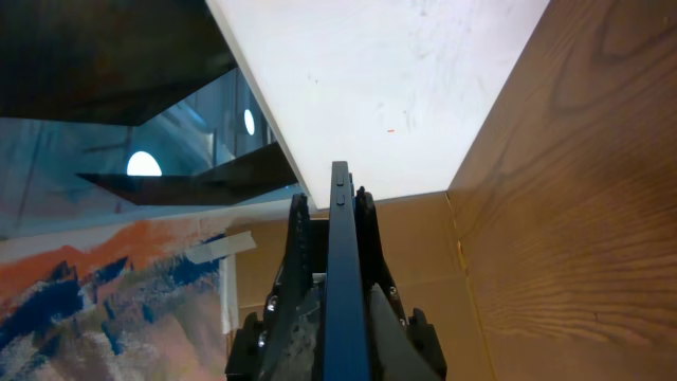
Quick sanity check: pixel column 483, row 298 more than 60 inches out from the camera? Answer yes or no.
No.

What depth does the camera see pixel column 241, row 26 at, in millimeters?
381 millimeters.

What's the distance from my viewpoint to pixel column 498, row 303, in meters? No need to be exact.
0.67 meters.

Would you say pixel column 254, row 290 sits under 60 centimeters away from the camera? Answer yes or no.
No.

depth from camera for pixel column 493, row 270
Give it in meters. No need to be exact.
0.67 meters.

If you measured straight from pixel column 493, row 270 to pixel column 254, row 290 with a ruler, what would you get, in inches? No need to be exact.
23 inches.

